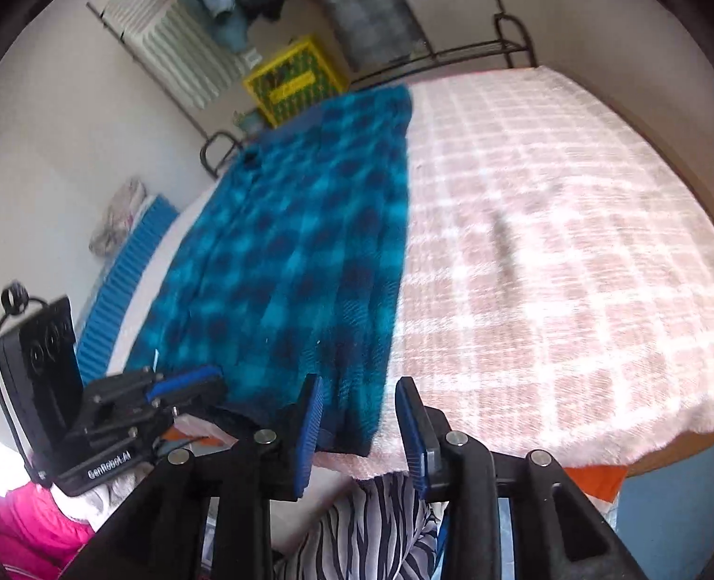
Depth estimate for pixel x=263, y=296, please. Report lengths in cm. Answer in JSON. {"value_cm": 26.3}
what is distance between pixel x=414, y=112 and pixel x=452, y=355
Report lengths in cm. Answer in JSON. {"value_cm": 40.4}
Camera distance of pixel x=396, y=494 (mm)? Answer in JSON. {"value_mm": 306}
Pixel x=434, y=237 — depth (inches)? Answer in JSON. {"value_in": 9.1}
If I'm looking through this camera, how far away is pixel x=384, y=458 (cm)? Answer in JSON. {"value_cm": 15.8}
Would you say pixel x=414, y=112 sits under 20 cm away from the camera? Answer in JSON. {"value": false}
